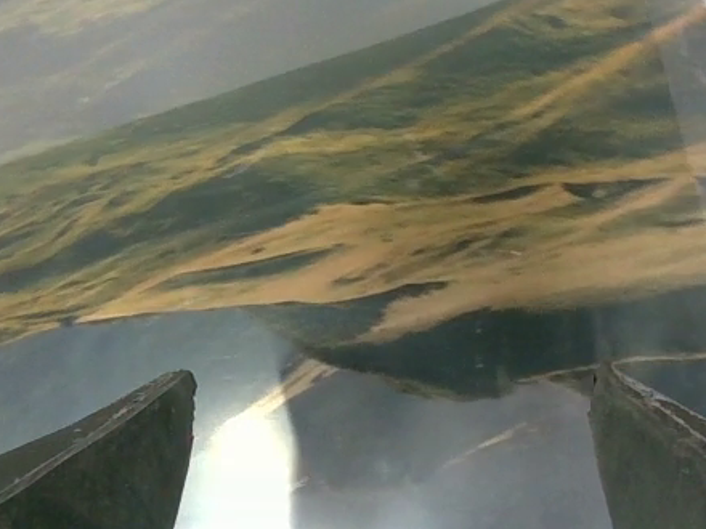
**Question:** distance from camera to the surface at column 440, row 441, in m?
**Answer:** About 0.170 meters.

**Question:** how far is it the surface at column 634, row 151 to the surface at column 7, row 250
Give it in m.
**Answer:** Approximately 0.174 meters.

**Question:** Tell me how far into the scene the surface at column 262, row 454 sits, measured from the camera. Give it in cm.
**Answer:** Estimated at 18.1 centimeters.

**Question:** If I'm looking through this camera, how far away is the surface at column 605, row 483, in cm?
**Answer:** The surface at column 605, row 483 sits about 13.3 centimeters away.

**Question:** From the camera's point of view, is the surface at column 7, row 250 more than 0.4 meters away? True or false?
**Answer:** false

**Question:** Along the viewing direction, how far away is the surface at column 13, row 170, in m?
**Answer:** The surface at column 13, row 170 sits about 0.209 meters away.

